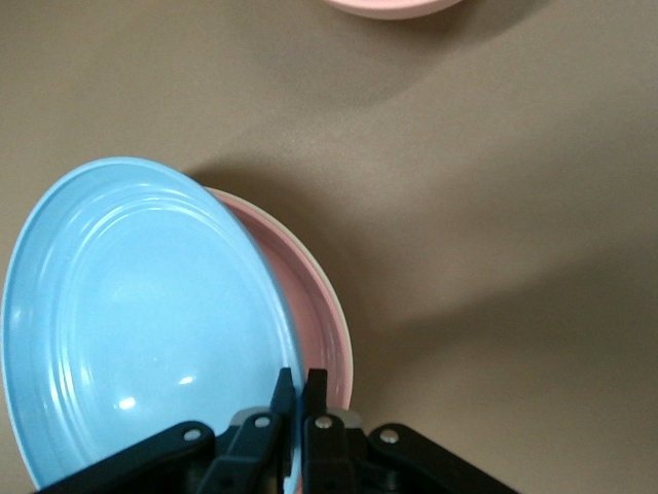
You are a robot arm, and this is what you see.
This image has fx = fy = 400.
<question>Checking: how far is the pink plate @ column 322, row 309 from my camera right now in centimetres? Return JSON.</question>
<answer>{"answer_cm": 21}</answer>
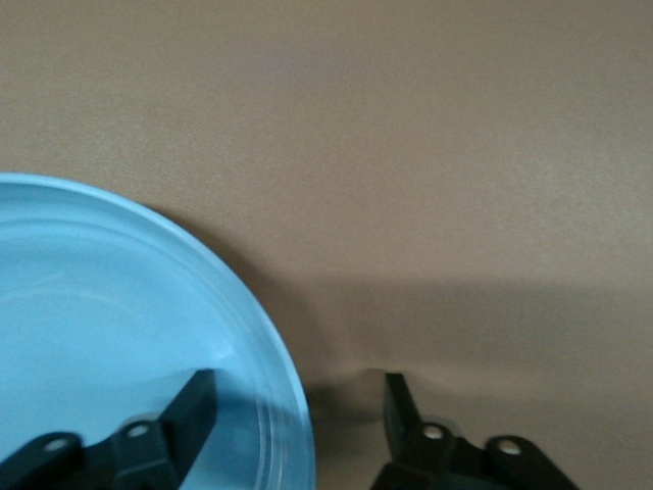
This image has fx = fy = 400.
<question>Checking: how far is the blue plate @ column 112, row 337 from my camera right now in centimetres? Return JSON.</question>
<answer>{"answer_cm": 15}</answer>
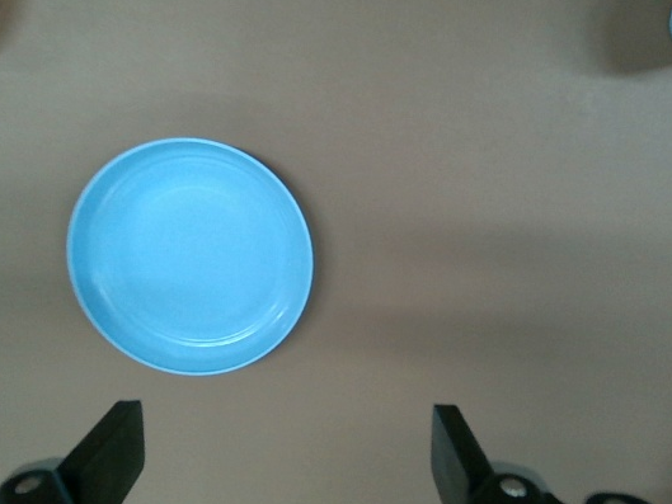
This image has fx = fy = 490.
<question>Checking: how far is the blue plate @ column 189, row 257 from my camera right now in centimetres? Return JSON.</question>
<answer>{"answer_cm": 41}</answer>
